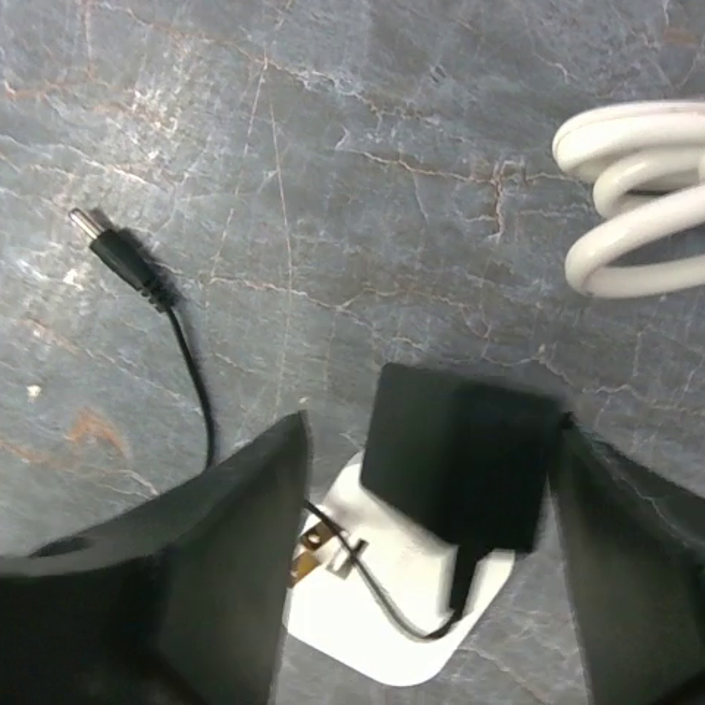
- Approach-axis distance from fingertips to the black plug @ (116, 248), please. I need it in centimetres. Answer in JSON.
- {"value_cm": 5.4}
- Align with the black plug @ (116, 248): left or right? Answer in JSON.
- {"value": "left"}
